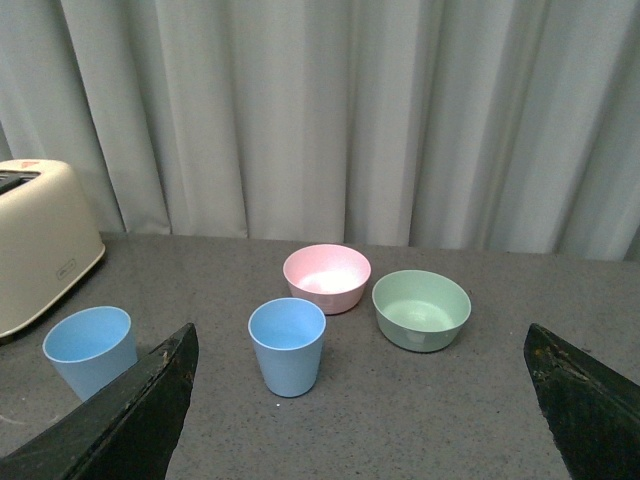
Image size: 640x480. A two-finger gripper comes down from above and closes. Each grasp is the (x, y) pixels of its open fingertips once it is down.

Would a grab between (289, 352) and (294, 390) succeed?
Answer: Yes

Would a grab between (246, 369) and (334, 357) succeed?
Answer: Yes

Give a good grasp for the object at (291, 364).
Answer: [[246, 369], [334, 359]]

